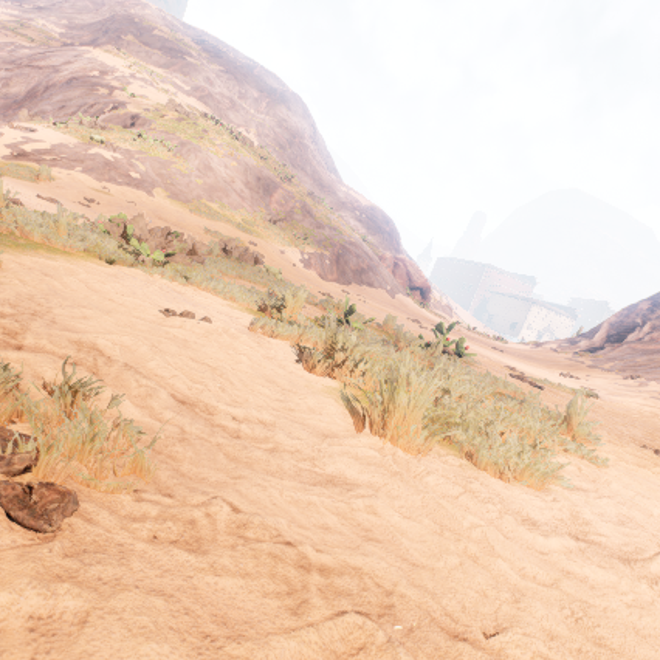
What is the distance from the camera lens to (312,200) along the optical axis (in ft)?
105

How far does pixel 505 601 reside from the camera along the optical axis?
4.76 ft

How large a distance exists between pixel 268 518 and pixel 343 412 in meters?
1.48

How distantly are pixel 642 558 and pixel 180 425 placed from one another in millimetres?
2121

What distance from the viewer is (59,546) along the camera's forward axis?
99 centimetres

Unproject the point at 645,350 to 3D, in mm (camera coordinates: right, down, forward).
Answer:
(14833, 1020, 24085)

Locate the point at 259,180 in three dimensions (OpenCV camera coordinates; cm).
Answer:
(-372, -772, 2568)

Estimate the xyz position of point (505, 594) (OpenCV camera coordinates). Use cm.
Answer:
(52, 78, 148)

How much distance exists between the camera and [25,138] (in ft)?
52.4

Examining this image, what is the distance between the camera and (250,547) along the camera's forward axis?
1212 millimetres

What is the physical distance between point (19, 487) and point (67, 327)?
1630 mm

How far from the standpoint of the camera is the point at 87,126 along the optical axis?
64.6 ft

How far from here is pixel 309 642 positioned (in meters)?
0.98

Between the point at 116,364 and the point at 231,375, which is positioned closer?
the point at 116,364

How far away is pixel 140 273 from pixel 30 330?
3.24 m

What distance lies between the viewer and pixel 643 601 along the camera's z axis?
1.81m

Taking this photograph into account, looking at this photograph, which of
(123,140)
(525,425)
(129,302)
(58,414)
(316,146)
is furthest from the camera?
(316,146)

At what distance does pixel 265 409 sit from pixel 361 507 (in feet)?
2.70

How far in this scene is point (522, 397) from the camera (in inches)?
254

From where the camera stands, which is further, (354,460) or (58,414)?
(354,460)

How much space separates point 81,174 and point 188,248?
11470 mm

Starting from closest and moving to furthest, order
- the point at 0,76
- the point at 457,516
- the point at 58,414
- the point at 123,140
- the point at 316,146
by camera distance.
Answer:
the point at 58,414, the point at 457,516, the point at 123,140, the point at 0,76, the point at 316,146
